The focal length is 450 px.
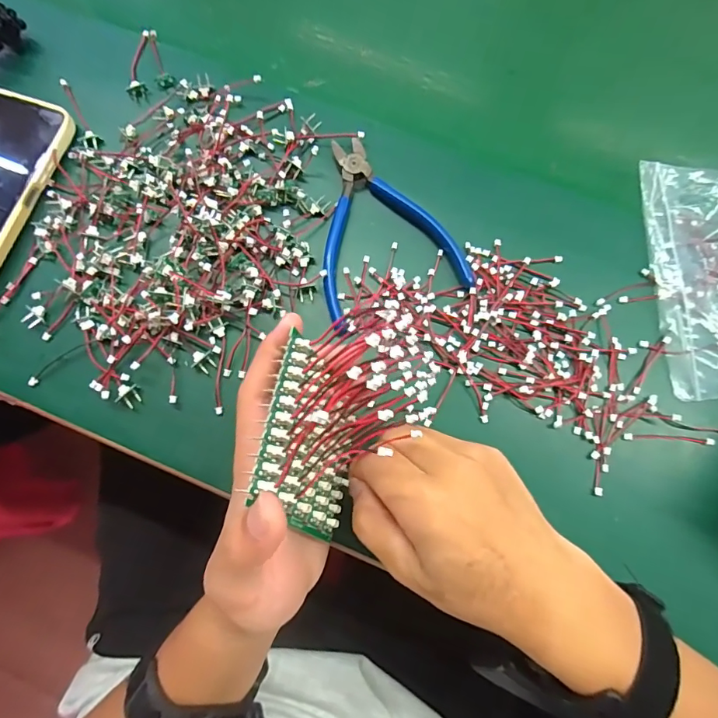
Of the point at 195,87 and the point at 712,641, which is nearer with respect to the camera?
the point at 712,641

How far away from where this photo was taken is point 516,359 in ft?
1.01

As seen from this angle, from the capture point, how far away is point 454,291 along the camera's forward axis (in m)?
0.32

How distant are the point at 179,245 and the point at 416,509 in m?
0.24

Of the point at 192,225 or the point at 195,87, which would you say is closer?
the point at 192,225

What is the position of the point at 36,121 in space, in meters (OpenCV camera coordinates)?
(-0.243, -0.179, 0.341)

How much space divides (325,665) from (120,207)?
1.297 ft

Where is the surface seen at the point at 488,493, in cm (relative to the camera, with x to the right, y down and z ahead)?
(6.0, 6.2, 21.0)

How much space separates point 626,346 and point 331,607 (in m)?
0.33

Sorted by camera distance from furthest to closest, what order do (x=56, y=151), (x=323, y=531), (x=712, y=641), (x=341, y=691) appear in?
1. (x=341, y=691)
2. (x=56, y=151)
3. (x=712, y=641)
4. (x=323, y=531)

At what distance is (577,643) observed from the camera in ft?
0.65

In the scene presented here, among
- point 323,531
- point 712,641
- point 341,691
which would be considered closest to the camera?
point 323,531

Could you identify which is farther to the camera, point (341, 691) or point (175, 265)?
point (341, 691)

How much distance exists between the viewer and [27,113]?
13.62 inches

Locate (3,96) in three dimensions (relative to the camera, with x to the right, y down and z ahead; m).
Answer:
(-0.274, -0.202, 0.348)

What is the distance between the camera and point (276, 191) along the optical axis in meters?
0.33

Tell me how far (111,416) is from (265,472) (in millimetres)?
172

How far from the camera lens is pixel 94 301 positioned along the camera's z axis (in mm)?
311

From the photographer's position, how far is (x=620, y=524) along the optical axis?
0.934 feet

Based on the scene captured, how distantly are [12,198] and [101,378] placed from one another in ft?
0.49

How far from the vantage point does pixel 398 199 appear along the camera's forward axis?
1.085ft

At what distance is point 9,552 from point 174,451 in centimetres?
95.4

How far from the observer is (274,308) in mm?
316
